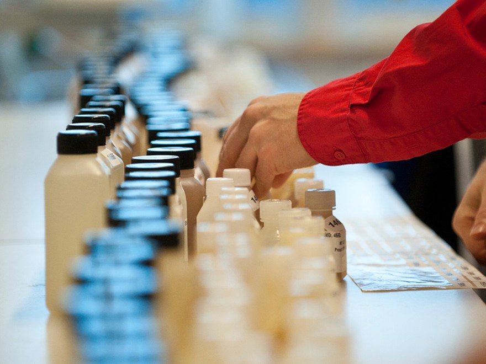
So how long's the black bottle cap near x=135, y=214 in cm? Tell me briefly.
4.6 centimeters or so.
So how long's the white plastic bottle near x=70, y=206 in cm? Tell me briefly.
15.6 centimeters or so.
So how long's the small sample vial near x=331, y=224 in cm? Tell me briefly.
8.6 centimeters or so.
Please estimate how far the black bottle cap near x=135, y=214 lies from the brown liquid bottle near x=188, y=189. Measure in cm. Tell me briefly.
That's roughly 22.7 centimeters.
I need the actual distance from the shirt cuff near x=329, y=123 to the small sample vial near x=331, y=224, not the on-screen one. Measure in cm. Tell me briefly.
Close to 17.1 centimeters.
What width must the gripper clear to close on the white bottle cap near x=305, y=186 in cm? Tell me briefly.
I'd estimate 3.1 centimeters.
